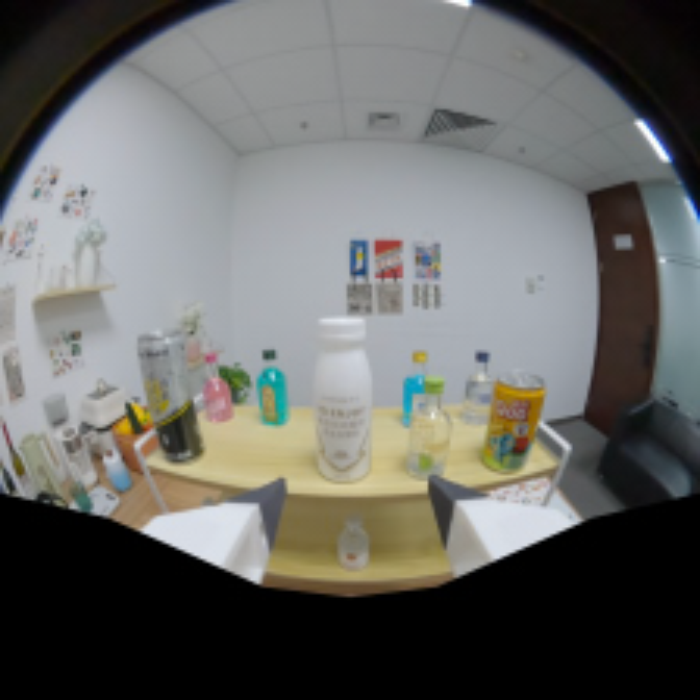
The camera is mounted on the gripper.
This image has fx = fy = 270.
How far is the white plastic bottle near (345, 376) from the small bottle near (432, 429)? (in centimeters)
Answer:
9.0 centimeters
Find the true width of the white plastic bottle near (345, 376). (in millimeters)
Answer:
47 millimeters
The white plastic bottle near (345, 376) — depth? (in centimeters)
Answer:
21.6 centimeters
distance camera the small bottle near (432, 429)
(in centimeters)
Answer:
22.4 centimeters
